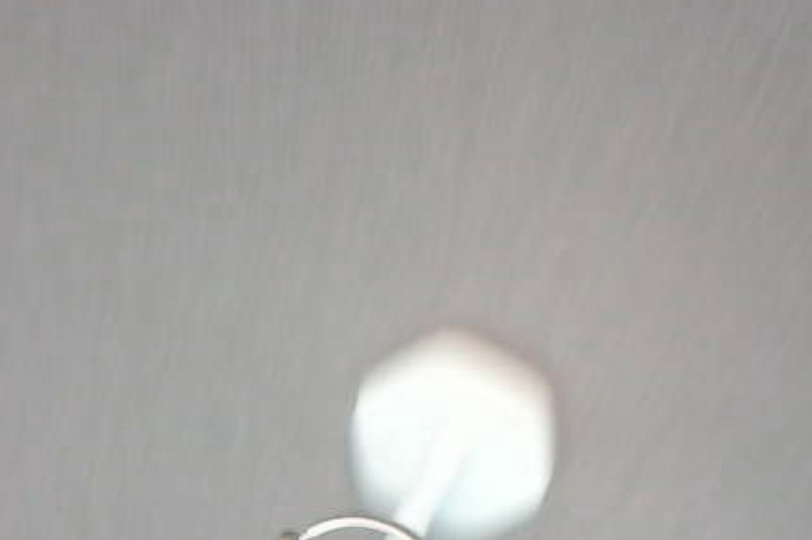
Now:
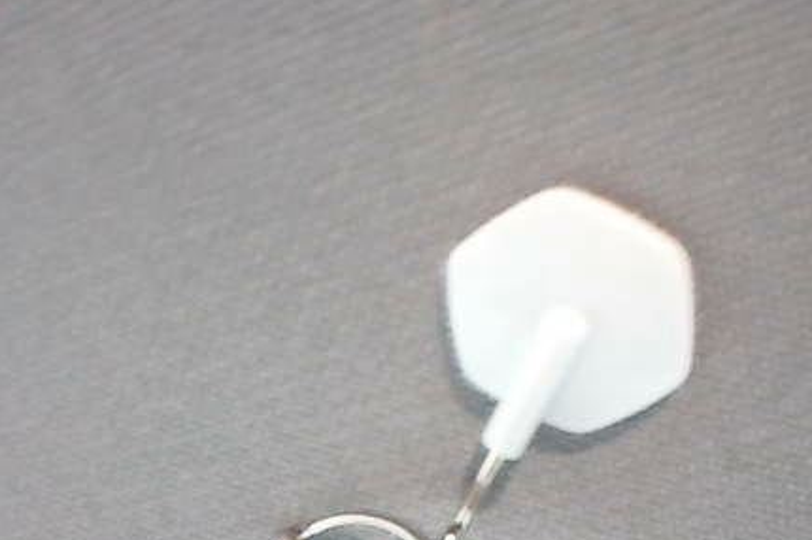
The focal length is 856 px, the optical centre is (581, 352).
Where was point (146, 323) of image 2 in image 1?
[116, 419]
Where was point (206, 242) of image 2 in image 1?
[166, 363]
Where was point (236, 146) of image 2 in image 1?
[192, 295]
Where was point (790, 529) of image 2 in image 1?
out of view
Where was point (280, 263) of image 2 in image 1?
[225, 383]
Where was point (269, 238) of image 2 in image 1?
[216, 364]
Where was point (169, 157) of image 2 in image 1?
[137, 299]
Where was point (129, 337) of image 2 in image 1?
[102, 427]
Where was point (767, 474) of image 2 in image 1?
out of view
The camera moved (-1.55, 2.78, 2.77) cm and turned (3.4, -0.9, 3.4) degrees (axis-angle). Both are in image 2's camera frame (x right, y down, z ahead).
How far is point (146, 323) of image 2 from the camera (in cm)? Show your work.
Same point in image 1: (116, 419)
Lens distortion: small
Corrected for the turn = (116, 419) rotated by (-3.4, 0.9, -3.4) degrees = (136, 497)
Shift in y = 497 - 323 = 174 px
Pixels from centre = 497 - 352 = 145 px
Depth = (focal length * move down - pixels from centre * move ahead) / shift = (856 * 2.78 - 145 * 2.77) / 174 = (2379.68 - 401.65) / 174 = 1978.03 / 174 = 11.4 cm
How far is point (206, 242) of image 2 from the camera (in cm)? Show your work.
Same point in image 1: (166, 363)
Lens distortion: small
Corrected for the turn = (166, 363) rotated by (-3.4, 0.9, -3.4) degrees = (184, 438)
Shift in y = 438 - 242 = 196 px
Pixels from centre = 438 - 352 = 86 px
Depth = (focal length * move down - pixels from centre * move ahead) / shift = (856 * 2.78 - 86 * 2.77) / 196 = (2379.68 - 238.22) / 196 = 2141.46 / 196 = 10.9 cm
